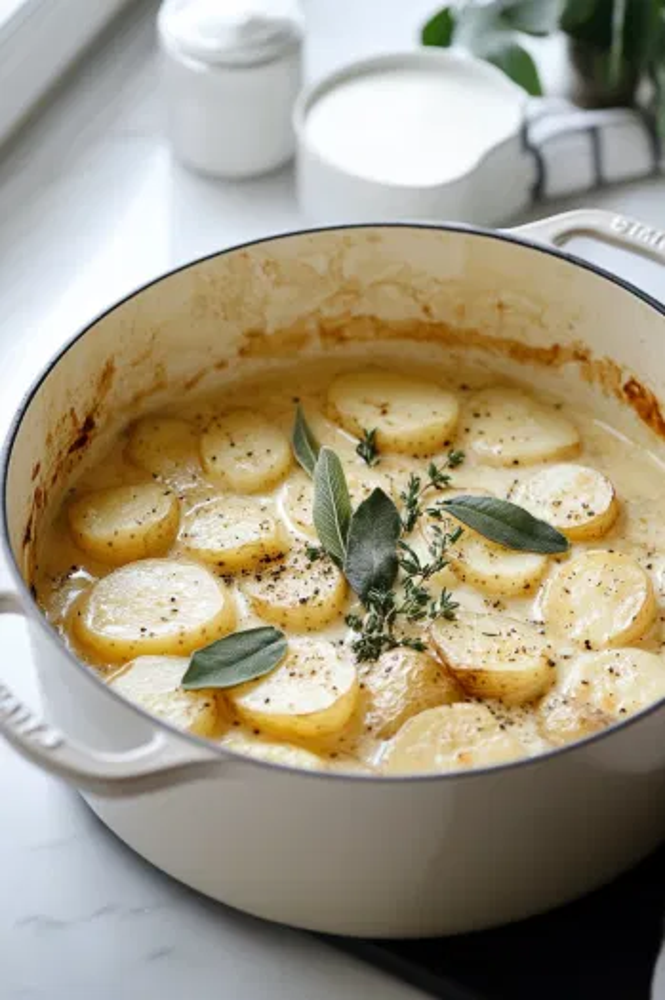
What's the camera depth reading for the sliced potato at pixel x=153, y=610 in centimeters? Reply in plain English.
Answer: The distance between the camera and the sliced potato at pixel x=153, y=610 comes out to 88.6 cm.
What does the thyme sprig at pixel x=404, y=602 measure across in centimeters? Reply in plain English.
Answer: In reality, the thyme sprig at pixel x=404, y=602 is 3.2 cm wide.
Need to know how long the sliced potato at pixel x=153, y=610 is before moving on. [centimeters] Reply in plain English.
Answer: The longest measurement of the sliced potato at pixel x=153, y=610 is around 6.0 cm.
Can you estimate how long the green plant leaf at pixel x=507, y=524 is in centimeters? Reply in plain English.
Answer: Taking its longest dimension, the green plant leaf at pixel x=507, y=524 measures about 5.1 cm.
